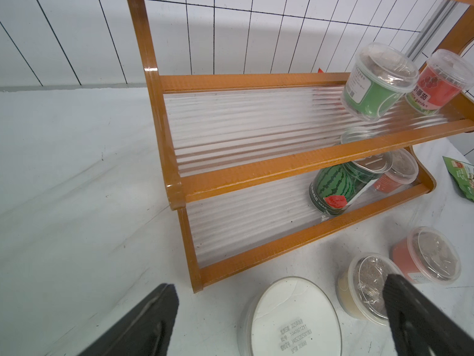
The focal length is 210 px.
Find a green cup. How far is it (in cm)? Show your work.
Pixel: (378, 80)
Opposite edges: (355, 55), (395, 102)
Span in pixels = √((395 − 355)² + (102 − 55)²) = 62 px
Physical span ≈ 7.0 cm
Depth = focal length × physical span ÷ span in pixels = 210 × 7.0 ÷ 62 = 23.7 cm
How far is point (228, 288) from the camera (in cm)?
26.9
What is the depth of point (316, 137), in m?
0.238
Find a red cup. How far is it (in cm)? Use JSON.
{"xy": [441, 83], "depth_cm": 28.5}
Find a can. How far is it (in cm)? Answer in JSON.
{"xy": [336, 189], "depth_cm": 29.5}
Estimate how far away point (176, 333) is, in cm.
23.4
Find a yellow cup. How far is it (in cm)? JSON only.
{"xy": [365, 290], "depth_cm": 25.4}
